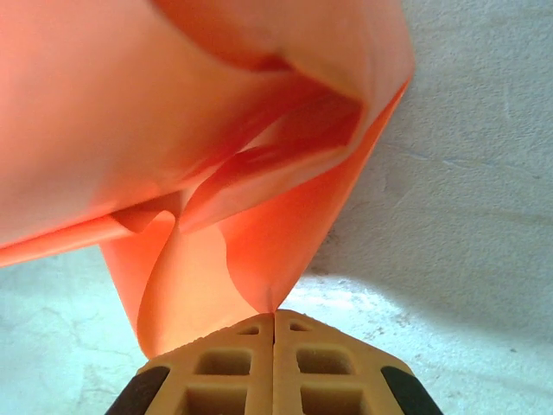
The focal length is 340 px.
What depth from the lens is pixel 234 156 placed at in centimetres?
9.6

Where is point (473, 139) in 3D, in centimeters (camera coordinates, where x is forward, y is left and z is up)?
(8.2, -4.9, 1.6)

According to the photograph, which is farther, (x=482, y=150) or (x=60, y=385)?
(x=60, y=385)

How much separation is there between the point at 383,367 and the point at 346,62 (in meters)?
0.066

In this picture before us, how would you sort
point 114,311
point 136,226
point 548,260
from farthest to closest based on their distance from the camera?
point 114,311, point 136,226, point 548,260

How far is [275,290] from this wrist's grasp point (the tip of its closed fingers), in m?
0.011

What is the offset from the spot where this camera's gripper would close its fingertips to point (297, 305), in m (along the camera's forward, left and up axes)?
(0.025, -0.007, -0.001)

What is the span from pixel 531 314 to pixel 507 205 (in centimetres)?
2.9

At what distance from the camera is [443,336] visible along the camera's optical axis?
0.097 metres

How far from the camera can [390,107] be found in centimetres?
8.7

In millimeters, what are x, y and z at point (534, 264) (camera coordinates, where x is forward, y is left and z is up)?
(83, -64, -15)

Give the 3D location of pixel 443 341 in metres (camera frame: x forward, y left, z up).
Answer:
(0.098, -0.049, -0.040)

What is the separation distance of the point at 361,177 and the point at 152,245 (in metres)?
0.079

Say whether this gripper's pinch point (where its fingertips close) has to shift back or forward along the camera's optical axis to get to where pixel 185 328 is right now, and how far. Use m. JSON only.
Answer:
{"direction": "forward", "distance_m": 0.030}

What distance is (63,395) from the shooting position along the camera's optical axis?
0.754ft

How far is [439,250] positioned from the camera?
9.2 centimetres

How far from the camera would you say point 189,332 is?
123 millimetres

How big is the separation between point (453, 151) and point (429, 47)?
0.026 meters

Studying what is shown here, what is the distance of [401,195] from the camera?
94mm

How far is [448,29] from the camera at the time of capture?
0.079 m

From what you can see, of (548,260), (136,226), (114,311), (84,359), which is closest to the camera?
(548,260)

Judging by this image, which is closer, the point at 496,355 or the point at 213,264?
the point at 496,355

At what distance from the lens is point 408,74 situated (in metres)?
0.085

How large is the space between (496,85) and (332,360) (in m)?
0.072

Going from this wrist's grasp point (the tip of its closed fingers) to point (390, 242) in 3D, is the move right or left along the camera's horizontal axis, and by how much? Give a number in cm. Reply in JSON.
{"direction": "right", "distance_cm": 3.3}

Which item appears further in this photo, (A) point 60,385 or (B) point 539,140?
(A) point 60,385

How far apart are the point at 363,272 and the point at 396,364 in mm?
41
